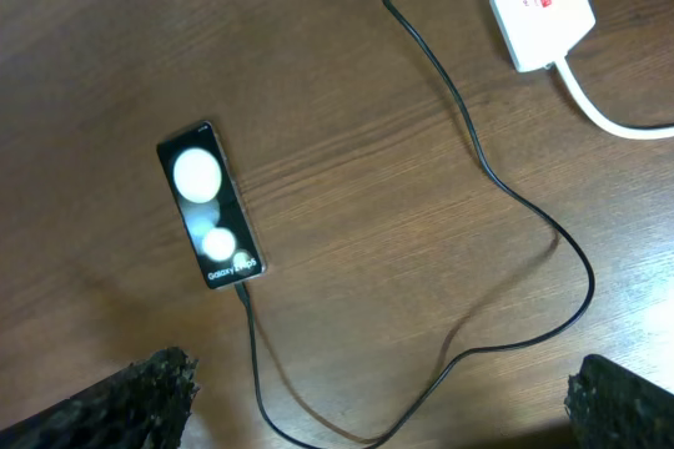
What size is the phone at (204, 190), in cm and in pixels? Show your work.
Actual size ≈ 16.7 cm
Edge pixels: (182, 130), (237, 281)
Apparent size = √((237 - 182)² + (281 - 130)²) = 161 px
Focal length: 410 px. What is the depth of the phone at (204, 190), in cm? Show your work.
Depth = focal length × actual size / apparent size = 410 × 16.7 / 161 = 42.5 cm
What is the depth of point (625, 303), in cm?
35.8
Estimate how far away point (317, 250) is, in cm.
40.8
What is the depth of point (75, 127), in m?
0.453
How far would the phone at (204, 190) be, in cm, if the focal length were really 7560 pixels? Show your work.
Depth = focal length × actual size / apparent size = 7560 × 16.7 / 161 = 784.2 cm
